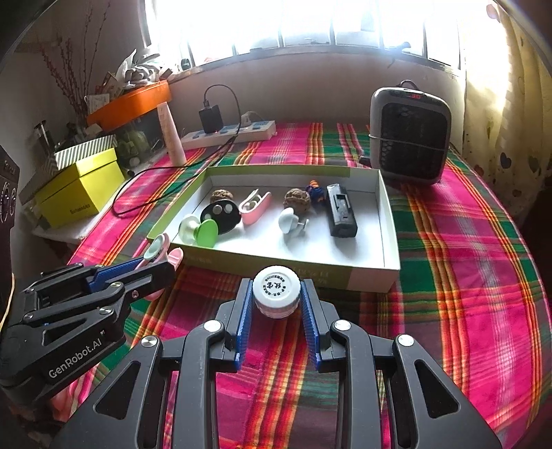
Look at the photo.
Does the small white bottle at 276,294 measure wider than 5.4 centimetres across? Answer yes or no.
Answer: no
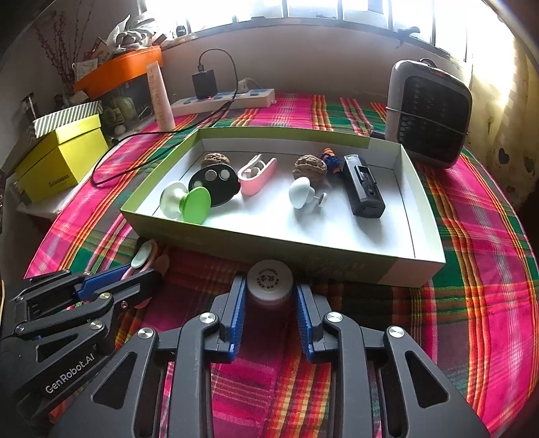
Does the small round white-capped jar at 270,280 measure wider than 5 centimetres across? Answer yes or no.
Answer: no
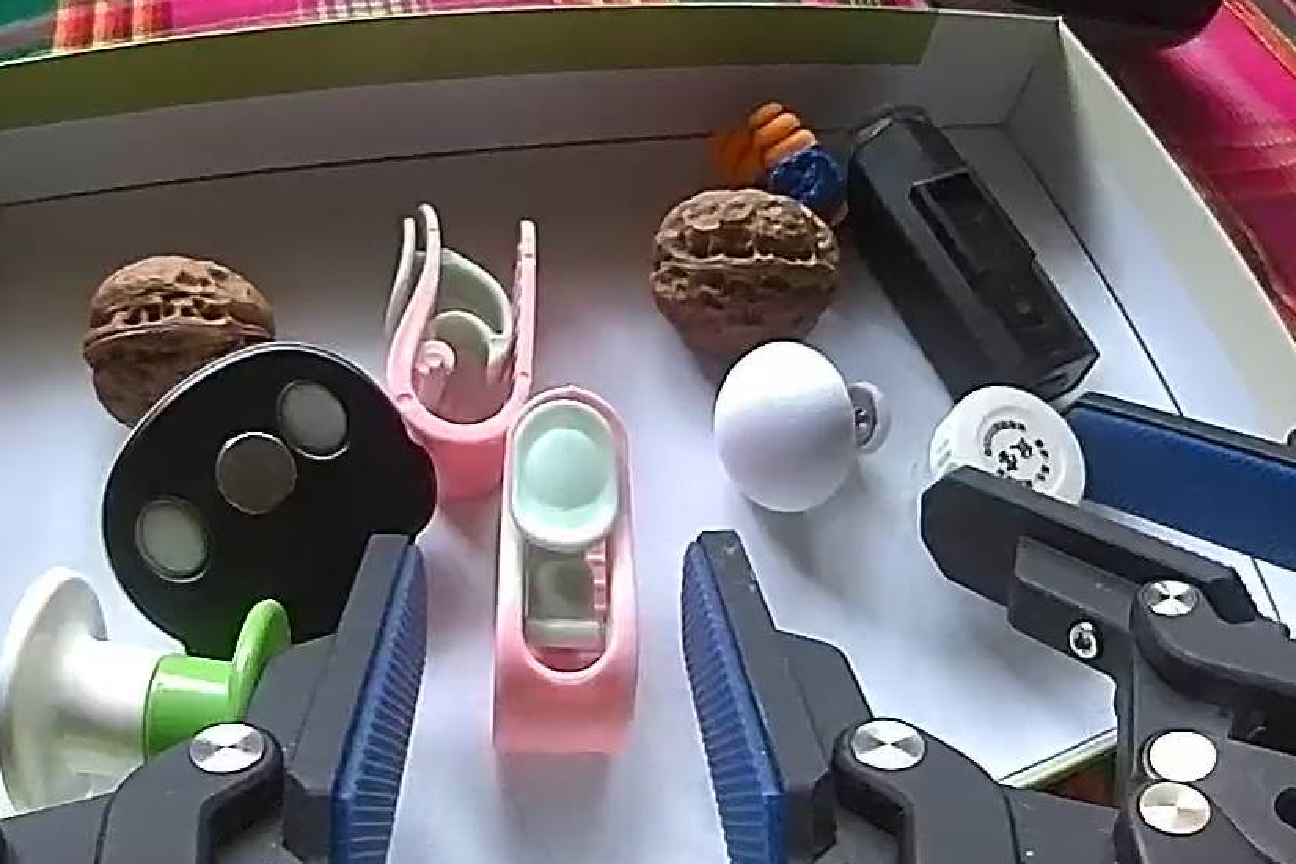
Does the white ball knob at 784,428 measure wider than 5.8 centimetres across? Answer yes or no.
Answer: no
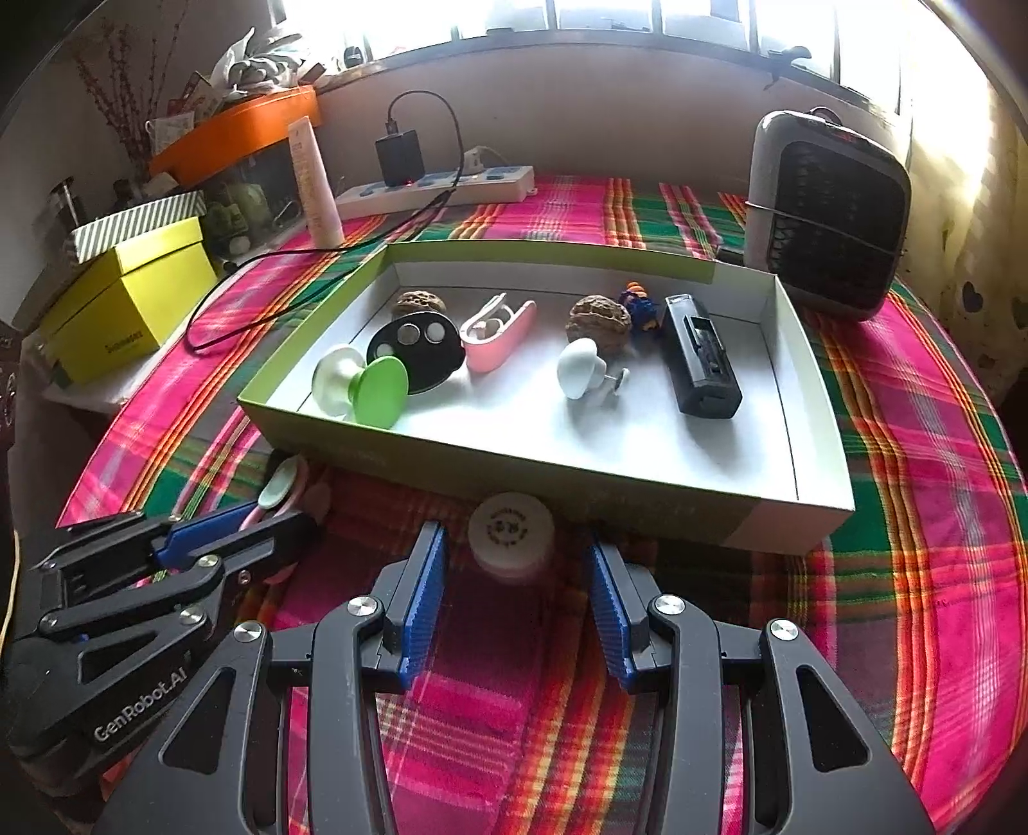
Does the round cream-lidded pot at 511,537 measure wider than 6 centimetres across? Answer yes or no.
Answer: no
